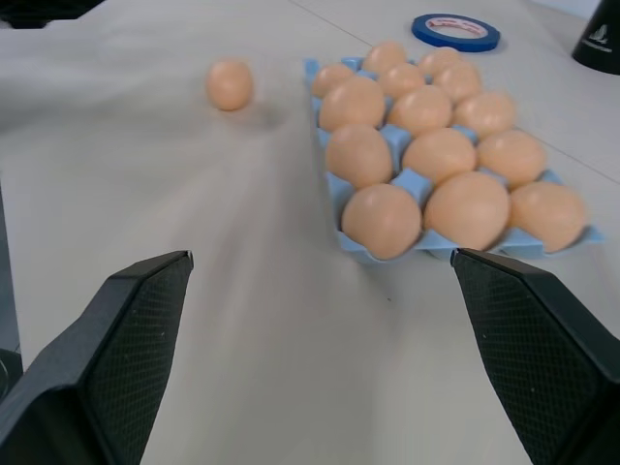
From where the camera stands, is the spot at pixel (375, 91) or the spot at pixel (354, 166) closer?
the spot at pixel (354, 166)
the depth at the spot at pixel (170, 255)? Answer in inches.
roughly 3.8 inches
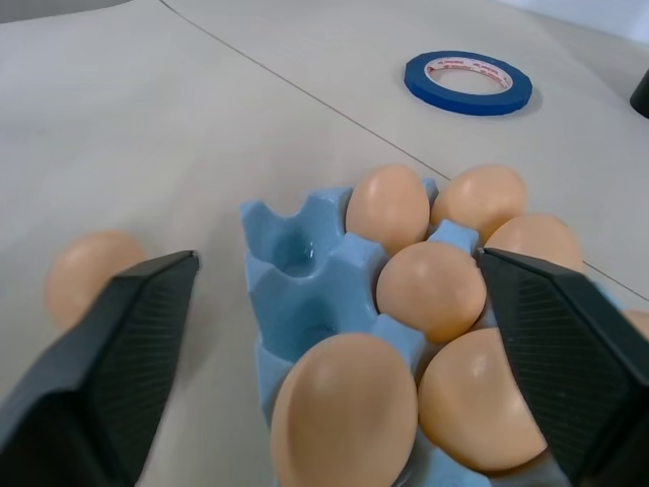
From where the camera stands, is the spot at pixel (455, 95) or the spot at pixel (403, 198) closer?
the spot at pixel (403, 198)
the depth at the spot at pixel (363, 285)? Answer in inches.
roughly 7.0 inches
